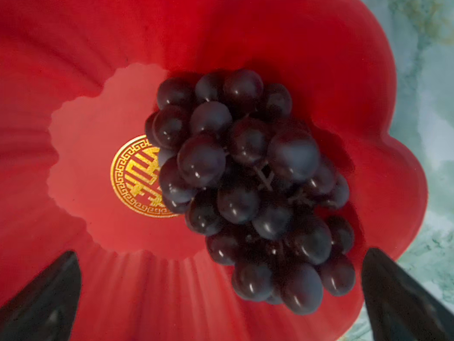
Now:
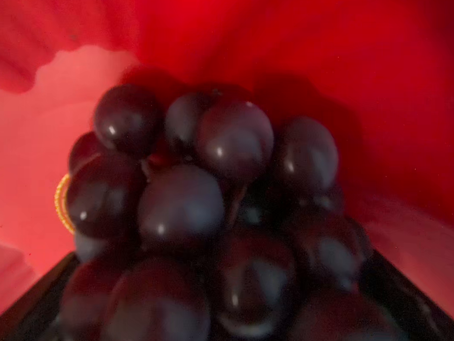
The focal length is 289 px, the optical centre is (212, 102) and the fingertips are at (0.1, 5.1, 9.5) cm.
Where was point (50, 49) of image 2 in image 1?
[113, 67]
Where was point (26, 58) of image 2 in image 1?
[100, 74]
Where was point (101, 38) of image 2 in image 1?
[141, 58]
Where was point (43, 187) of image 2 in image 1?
[103, 164]
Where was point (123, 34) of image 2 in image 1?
[154, 54]
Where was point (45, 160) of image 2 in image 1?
[105, 143]
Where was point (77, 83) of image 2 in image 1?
[127, 87]
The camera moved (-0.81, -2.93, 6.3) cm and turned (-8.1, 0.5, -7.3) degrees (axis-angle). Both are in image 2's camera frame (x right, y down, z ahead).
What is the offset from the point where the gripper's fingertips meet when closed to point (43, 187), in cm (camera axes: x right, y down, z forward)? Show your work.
Match in image 1: (103, 164)
Lens distortion: small
Without the rotation = (103, 164) rotated by (8.1, -0.5, 7.3) degrees = (98, 108)
Parallax in y = 108 - 187 = -79 px
Pixels from centre = 108 - 102 = 6 px
Depth = (focal length * move down - pixels from centre * move ahead) / parallax = (289 * (-2.93) - 6 * 6.3) / (-79) = (-846.77 - 37.8) / (-79) = -884.57 / (-79) = 11.2 cm
Right of the camera: about -6.6 cm
Down from the camera: about 3.1 cm
From the fingertips = (right, down, depth) - fingertips = (-6.6, 3.1, 11.2) - (0.1, 5.1, 9.5) = (-6.7, -2.0, 1.7) cm
Between the fingers? no
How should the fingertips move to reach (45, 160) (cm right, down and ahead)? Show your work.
Match in image 1: (105, 143)
Lens distortion: small
Without the rotation = (105, 143) rotated by (8.1, -0.5, 7.3) degrees = (101, 88)
Parallax in y = 88 - 160 = -72 px
Pixels from centre = 88 - 102 = -14 px
Depth = (focal length * move down - pixels from centre * move ahead) / parallax = (289 * (-2.93) - (-14) * 6.3) / (-72) = (-846.77 - (-88.2)) / (-72) = -758.57 / (-72) = 10.5 cm
Right of the camera = (x - centre x) * depth / focal length = (45 - 212) * 10.5 / 289 = -6.1 cm
Down from the camera = (y - centre y) * depth / focal length = (160 - 102) * 10.5 / 289 = 2.1 cm
From the fingertips = (right, down, depth) - fingertips = (-6.1, 2.1, 10.5) - (0.1, 5.1, 9.5) = (-6.2, -3.0, 1.0) cm
Between the fingers? no
